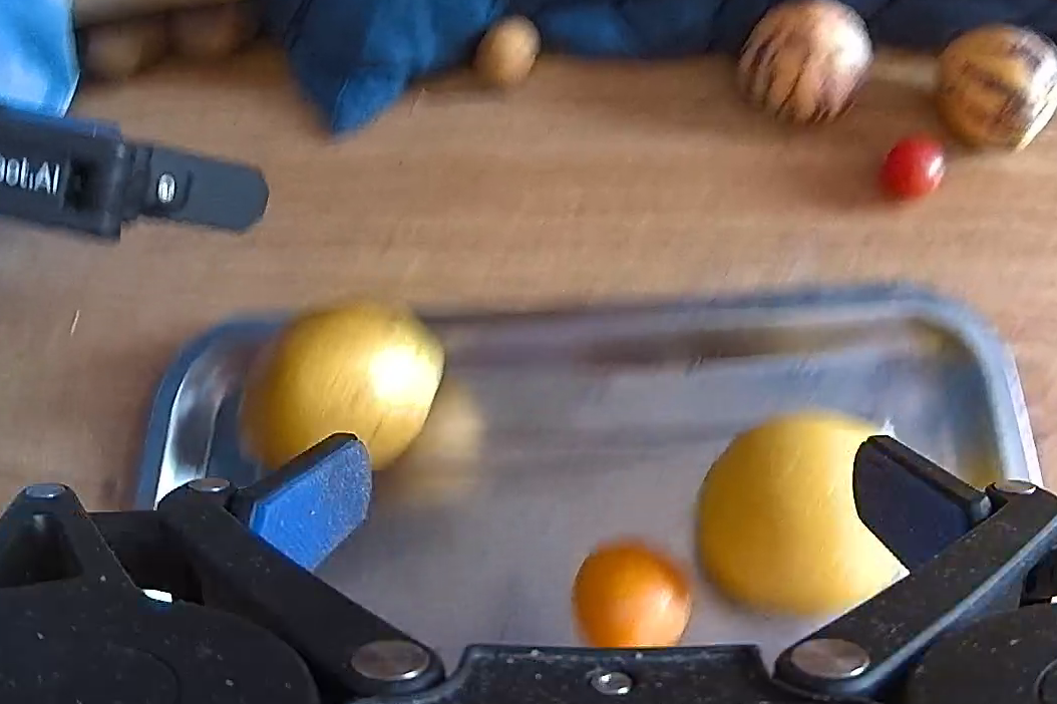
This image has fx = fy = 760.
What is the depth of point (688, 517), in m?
0.227
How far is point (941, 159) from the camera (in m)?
0.273
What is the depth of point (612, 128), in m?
0.313
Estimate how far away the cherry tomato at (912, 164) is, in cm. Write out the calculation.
True size ≈ 2.5 cm
Edges: (912, 137), (912, 201)
Apparent size = 201 − 137 = 64 px
Distance from the camera = focal length × true size ÷ apparent size = 760 × 2.5 ÷ 64 = 29.7 cm
